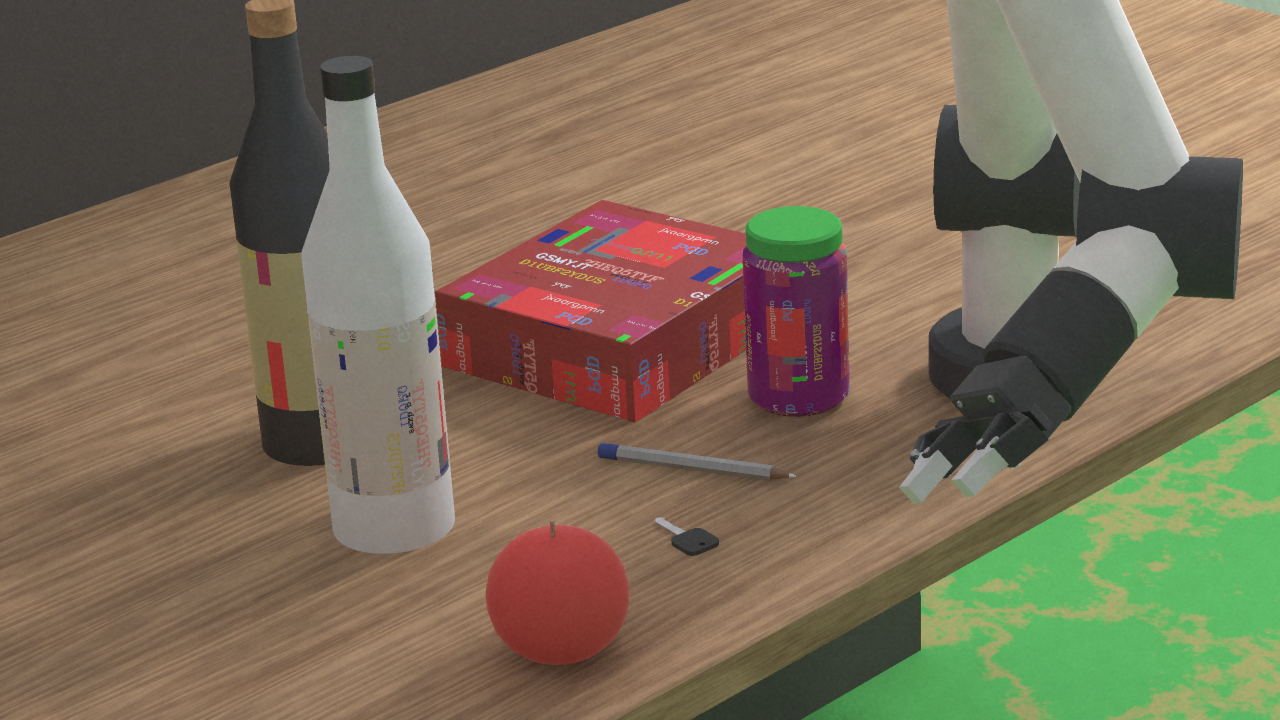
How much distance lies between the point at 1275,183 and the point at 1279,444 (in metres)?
1.515

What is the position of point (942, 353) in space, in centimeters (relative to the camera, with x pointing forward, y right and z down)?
(180.6, 20.0, -0.4)

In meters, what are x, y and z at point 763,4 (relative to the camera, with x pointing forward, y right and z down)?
(2.585, 0.117, -0.336)

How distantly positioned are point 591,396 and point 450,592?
0.245 meters

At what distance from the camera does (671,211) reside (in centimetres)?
213.6

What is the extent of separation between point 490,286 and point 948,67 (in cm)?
67.4

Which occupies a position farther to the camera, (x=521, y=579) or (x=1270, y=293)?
(x=1270, y=293)

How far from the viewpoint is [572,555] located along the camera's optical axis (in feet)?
4.953

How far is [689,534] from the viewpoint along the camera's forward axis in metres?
1.663

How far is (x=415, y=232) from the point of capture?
1608mm

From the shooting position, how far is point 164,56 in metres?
2.214

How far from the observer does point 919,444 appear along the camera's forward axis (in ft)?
5.151

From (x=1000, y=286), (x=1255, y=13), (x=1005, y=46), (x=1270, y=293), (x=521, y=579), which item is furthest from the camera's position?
(x=1255, y=13)

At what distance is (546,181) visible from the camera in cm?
220.6

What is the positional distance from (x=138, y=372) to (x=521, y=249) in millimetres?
282

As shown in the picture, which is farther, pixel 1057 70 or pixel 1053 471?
pixel 1053 471

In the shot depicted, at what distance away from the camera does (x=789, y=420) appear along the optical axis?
1801 millimetres
